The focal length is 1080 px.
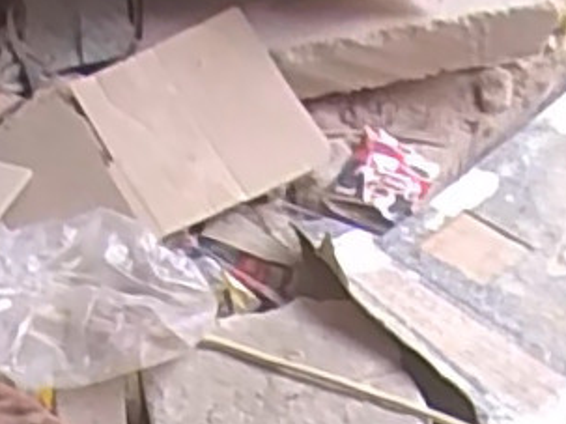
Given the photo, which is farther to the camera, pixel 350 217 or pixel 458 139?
pixel 458 139

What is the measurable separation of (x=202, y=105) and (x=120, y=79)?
84 millimetres

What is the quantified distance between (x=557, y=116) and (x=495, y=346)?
1.106 ft

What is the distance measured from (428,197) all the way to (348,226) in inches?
3.54

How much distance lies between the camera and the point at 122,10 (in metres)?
1.12

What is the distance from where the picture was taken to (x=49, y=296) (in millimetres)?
889

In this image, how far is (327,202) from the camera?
104.3 centimetres

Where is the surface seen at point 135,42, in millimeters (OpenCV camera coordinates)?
(-148, -170, 1095)

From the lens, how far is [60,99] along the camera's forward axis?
1.03 m

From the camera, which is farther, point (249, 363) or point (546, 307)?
point (546, 307)

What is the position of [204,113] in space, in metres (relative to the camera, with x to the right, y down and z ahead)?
(-0.074, -0.093, 1.026)

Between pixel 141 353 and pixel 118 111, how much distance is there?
29.9 cm

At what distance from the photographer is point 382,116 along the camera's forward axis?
1.15 m

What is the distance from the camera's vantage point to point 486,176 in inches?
41.97

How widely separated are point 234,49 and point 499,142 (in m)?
0.29

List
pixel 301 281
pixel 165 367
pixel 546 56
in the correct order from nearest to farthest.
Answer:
pixel 165 367, pixel 301 281, pixel 546 56

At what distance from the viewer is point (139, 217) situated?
95.3 centimetres

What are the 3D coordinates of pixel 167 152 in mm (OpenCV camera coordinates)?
(-108, -56, 1013)

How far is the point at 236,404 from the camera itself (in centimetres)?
79.9

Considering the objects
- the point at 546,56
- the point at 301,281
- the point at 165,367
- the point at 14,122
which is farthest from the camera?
the point at 546,56

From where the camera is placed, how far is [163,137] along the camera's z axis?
1022 millimetres

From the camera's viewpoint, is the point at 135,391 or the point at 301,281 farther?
the point at 301,281

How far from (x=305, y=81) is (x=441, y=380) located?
0.38 m
